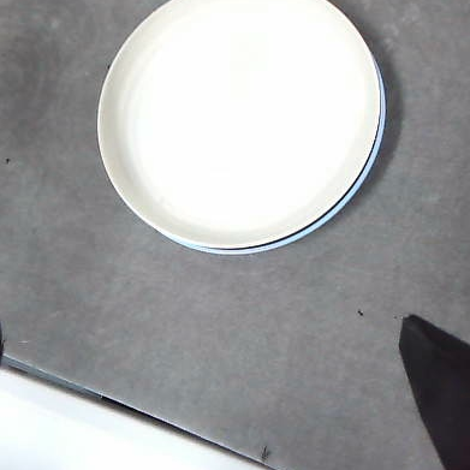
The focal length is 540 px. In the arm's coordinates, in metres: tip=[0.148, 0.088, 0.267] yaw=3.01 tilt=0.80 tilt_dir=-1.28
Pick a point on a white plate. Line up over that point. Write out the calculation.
White plate: at (241, 109)
Spot straight below the gripper: (351, 378)
Offset right in the image ≈ -0.064 m
Offset up in the image ≈ 0.194 m
Image right, in the arm's axes = (cos(yaw), sin(yaw)) = (cos(3.01), sin(3.01)) = (-0.991, 0.131)
Image up, in the arm's axes = (-sin(yaw), cos(yaw)) = (-0.131, -0.991)
Move = offset right × image right + offset up × image up = -0.064 × (-0.991, 0.131) + 0.194 × (-0.131, -0.991) = (0.038, -0.201) m
Target = tip + move = (0.148, 0.088) + (0.038, -0.201) = (0.186, -0.113) m
Length of the move = √(0.038² + (-0.201)²) = 0.205 m
Lined up before moving (within 0.02 m)? 0.205 ≥ 0.02, so no
